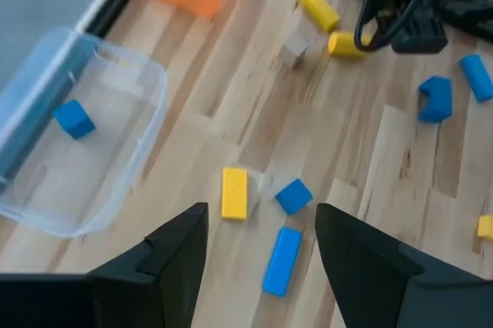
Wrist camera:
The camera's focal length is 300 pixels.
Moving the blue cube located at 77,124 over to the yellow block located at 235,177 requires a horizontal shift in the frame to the right.
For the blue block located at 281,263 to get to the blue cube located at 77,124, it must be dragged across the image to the left.
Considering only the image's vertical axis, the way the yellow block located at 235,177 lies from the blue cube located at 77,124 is down.
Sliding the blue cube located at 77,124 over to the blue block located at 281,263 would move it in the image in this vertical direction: down.
